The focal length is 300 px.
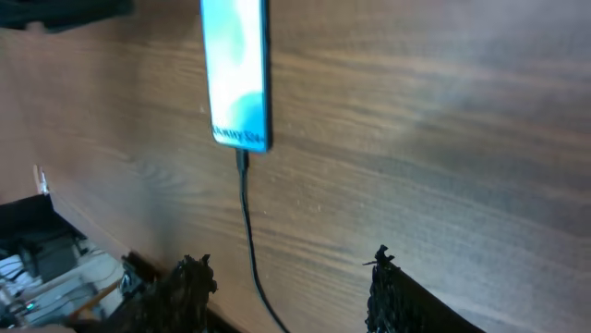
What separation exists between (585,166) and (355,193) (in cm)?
14.0

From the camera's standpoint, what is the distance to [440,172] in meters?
0.20

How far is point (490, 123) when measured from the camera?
0.18 m

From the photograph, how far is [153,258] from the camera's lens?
1.651 ft

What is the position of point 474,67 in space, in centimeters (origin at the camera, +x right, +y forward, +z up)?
(10.8, 17.7, 5.8)

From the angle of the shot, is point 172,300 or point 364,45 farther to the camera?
point 364,45

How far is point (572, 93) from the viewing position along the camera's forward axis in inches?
6.14

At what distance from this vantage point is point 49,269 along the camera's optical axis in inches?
108.39

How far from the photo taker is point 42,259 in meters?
2.70

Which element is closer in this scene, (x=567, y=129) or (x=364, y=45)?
(x=567, y=129)

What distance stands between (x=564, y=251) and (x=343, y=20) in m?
0.20

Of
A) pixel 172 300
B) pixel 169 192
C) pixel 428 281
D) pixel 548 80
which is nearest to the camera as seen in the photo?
pixel 172 300

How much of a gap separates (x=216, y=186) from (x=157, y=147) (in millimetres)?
116

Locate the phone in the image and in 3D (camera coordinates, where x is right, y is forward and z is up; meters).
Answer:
(235, 69), at (-0.052, 0.274, 0.087)

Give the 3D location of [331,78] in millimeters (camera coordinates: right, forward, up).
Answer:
(30, 231, 67)

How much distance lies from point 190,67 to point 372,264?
0.27 m

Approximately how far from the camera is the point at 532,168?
0.572 feet

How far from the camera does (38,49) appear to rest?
0.55m
